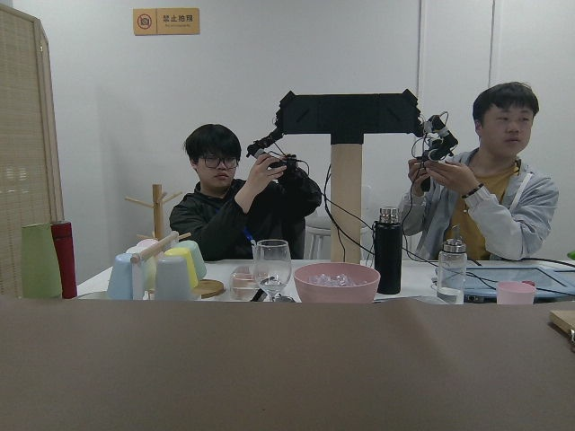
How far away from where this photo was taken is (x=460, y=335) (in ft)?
2.015

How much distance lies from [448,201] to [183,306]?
117.4 cm

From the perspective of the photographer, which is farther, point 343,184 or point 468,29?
point 468,29

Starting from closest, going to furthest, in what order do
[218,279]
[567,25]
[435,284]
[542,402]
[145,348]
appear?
1. [542,402]
2. [145,348]
3. [435,284]
4. [218,279]
5. [567,25]

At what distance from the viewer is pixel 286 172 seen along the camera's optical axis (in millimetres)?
1411

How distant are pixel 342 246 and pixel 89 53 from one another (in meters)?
2.149

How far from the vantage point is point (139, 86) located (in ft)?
8.381

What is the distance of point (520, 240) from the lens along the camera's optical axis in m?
1.358

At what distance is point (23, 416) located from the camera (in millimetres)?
437

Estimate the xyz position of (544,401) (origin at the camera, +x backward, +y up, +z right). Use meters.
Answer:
(-0.453, -0.201, 0.280)

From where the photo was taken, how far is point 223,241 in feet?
4.591

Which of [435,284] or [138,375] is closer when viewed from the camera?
[138,375]

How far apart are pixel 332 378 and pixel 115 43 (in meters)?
2.599

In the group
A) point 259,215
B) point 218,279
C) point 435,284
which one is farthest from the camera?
point 259,215

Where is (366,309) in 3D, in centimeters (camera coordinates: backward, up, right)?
(-72.0, -15.8, 13.5)

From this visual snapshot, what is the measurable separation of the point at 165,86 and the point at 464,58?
180.0 cm

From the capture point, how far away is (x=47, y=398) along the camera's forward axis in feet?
1.539

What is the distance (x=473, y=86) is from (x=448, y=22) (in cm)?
40.1

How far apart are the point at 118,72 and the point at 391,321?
8.077ft

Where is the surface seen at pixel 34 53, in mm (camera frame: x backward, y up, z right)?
(-1740, 689, -1060)

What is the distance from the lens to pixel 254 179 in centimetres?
132.8

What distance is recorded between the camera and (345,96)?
127.0 centimetres

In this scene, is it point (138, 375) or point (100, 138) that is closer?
point (138, 375)
